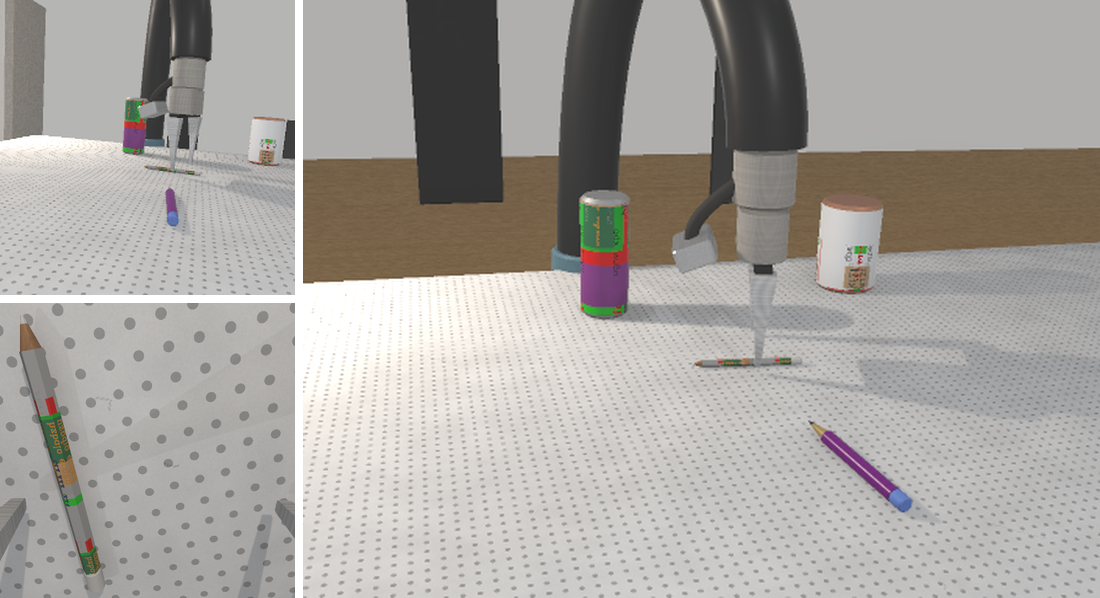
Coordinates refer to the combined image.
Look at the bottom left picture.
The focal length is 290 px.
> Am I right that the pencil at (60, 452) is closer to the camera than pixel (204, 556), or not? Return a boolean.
true
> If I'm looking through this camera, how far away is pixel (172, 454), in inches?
4.3 inches
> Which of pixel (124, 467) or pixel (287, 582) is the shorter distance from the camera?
pixel (124, 467)
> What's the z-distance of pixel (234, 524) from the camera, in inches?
4.8 inches
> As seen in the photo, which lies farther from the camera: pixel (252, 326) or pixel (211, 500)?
pixel (211, 500)
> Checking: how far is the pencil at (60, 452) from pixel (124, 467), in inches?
1.0 inches
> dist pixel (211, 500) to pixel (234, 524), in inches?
0.6 inches
